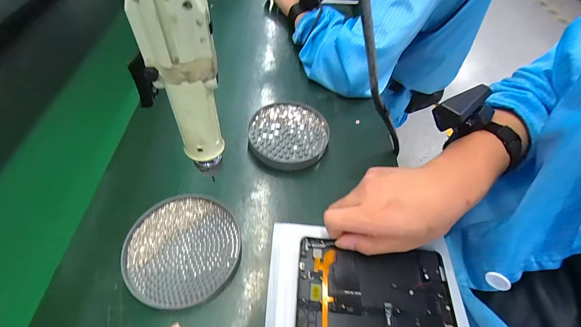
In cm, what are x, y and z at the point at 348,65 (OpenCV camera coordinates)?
(9.3, -15.6, 42.7)

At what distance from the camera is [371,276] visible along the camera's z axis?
0.276 metres

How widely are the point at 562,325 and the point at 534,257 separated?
59 mm

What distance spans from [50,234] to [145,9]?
0.387 m

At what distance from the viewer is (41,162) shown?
0.381 metres

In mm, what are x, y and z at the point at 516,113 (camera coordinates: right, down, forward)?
(252, -56, 299)

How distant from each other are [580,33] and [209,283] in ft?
1.405

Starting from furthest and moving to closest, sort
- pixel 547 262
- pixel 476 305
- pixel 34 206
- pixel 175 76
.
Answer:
pixel 34 206, pixel 476 305, pixel 547 262, pixel 175 76

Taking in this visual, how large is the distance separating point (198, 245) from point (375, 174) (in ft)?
0.672

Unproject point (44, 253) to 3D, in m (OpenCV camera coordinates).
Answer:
(-0.335, 0.122, 0.364)

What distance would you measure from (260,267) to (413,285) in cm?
16.0

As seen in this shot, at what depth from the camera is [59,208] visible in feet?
1.241

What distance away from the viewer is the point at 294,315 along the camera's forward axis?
0.822 ft

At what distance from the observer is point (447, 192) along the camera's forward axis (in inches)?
10.17

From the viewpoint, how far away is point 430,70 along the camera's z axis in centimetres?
63.7

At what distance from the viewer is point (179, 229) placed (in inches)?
11.54

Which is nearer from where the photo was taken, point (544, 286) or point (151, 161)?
point (544, 286)

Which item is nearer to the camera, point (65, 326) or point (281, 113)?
point (65, 326)

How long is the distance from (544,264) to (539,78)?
0.684 ft

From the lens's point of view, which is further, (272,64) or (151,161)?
(272,64)

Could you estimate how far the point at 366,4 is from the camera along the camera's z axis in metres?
0.189

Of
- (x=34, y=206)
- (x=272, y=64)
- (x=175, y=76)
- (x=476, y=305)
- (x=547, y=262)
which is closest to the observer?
(x=175, y=76)

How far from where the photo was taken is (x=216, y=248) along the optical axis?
28.6cm
